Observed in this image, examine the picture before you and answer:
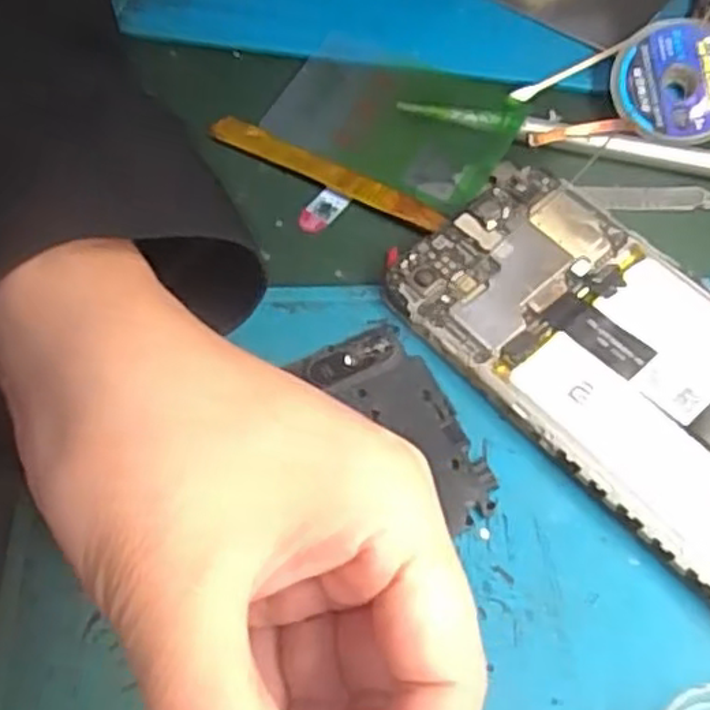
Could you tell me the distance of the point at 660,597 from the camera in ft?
0.713

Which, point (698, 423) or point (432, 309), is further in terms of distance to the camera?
point (432, 309)

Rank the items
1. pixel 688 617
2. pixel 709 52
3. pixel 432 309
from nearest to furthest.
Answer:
pixel 688 617, pixel 432 309, pixel 709 52

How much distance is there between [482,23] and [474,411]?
0.172m

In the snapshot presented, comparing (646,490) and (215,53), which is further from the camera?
(215,53)

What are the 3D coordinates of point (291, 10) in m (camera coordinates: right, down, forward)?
(-0.026, -0.140, 0.335)

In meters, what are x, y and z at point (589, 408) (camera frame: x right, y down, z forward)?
(0.066, 0.015, 0.235)

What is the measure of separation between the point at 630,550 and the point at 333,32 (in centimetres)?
22.2

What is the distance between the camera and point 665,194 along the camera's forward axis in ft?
0.929

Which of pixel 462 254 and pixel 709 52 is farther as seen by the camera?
pixel 709 52

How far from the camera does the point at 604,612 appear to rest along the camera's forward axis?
0.217 metres

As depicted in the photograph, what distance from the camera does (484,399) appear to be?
0.247 meters

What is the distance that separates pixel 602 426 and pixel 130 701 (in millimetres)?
143

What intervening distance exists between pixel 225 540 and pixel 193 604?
0.042ft

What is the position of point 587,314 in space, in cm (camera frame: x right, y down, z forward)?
(7.0, -1.2, 24.8)

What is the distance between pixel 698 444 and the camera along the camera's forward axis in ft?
0.743

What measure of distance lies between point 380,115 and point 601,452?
5.93 inches

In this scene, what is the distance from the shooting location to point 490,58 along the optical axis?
317 millimetres

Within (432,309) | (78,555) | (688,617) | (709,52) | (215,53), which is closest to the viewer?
(78,555)

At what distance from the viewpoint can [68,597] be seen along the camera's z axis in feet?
0.730

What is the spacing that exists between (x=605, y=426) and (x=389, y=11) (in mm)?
197

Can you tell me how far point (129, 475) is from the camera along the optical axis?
15.5 cm

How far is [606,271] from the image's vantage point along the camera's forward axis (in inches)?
10.14
